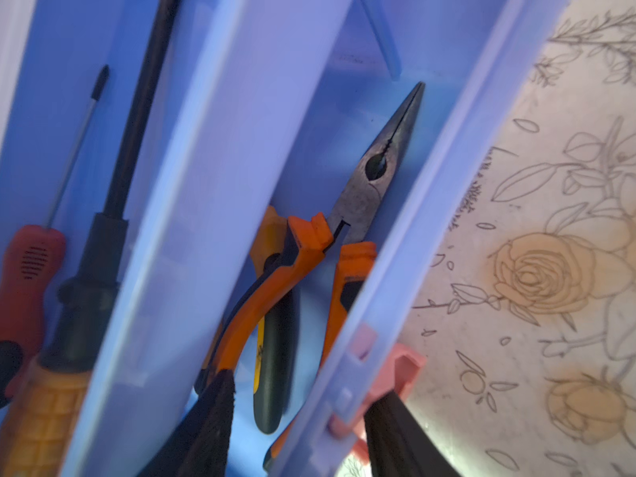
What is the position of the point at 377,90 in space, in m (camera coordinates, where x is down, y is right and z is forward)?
(-0.066, 0.028, 0.127)

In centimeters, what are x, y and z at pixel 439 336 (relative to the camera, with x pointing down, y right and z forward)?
(3.7, 4.9, 11.3)

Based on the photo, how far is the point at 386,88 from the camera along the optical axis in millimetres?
125

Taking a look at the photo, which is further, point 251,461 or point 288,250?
point 251,461

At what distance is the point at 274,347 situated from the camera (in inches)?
4.90

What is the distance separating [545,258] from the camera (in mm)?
100

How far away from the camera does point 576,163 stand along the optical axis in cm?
9.8

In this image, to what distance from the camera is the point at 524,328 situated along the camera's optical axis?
101 millimetres

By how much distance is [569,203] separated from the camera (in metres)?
0.098

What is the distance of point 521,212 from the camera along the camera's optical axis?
10.4 centimetres

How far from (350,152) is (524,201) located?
0.235 feet

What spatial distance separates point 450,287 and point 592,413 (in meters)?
0.051

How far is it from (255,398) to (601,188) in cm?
15.6

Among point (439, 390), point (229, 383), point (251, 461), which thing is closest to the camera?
point (229, 383)

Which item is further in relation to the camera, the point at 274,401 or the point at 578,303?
the point at 274,401

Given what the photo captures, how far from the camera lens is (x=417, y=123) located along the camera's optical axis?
0.393ft

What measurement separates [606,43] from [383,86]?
0.241 ft
